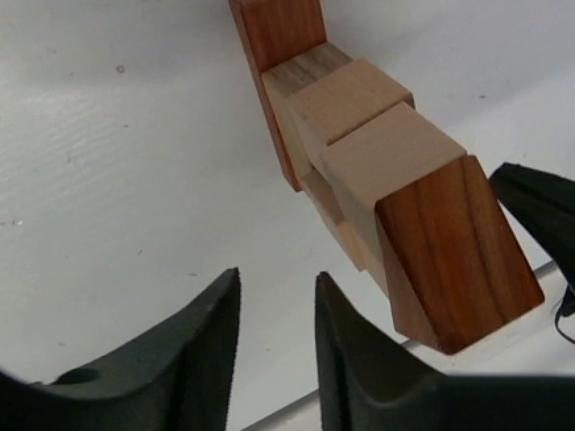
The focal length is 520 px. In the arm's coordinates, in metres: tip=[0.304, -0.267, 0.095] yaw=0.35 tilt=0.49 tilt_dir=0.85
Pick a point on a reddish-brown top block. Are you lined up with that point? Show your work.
Reddish-brown top block: at (277, 15)
Where the gripper would land: (191, 140)
Gap right in the image ≈ 0.032 m
Gap up in the image ≈ 0.051 m
Image right, in the arm's axes = (cos(yaw), sin(yaw)) = (cos(0.35), sin(0.35)) = (0.939, 0.343)
Image up, in the arm's axes = (-sin(yaw), cos(yaw)) = (-0.343, 0.939)
Move = gap right × image right + gap up × image up = 0.032 × (0.939, 0.343) + 0.051 × (-0.343, 0.939) = (0.013, 0.059) m
New position = tip + move = (0.304, -0.267) + (0.013, 0.059) = (0.317, -0.208) m
Distance to move = √(0.013² + 0.059²) = 0.060 m
Lined up (within 0.02 m)? 0.060 ≥ 0.02, so no
